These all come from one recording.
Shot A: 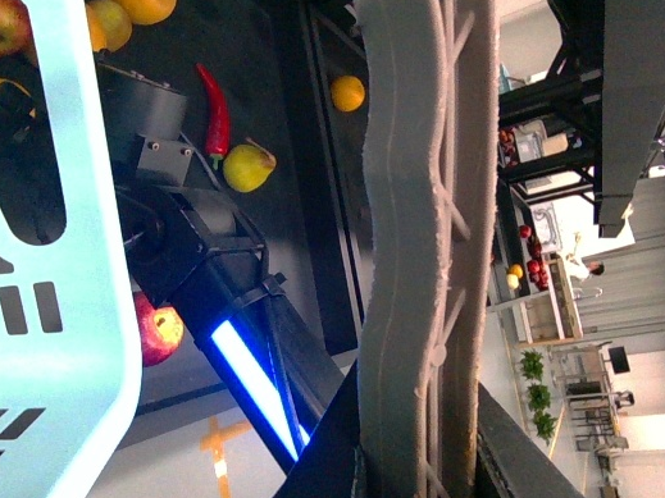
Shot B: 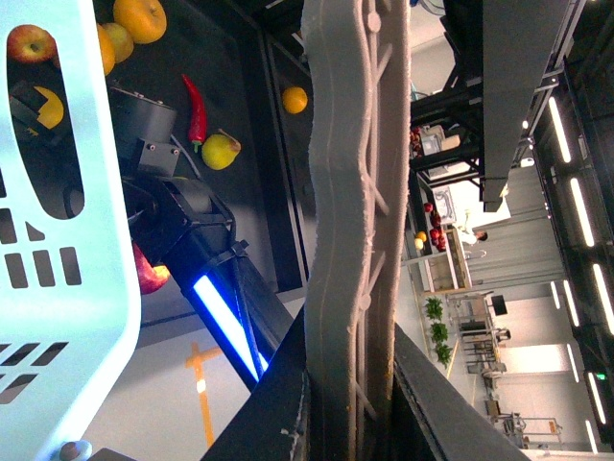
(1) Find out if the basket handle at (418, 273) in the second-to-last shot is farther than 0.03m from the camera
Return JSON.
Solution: {"value": true}
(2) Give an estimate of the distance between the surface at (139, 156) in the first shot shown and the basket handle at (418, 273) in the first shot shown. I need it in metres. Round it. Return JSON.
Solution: {"value_m": 0.28}
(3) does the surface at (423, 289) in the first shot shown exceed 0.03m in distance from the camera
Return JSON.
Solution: {"value": true}
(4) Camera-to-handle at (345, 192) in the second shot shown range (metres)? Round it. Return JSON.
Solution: {"value_m": 0.07}
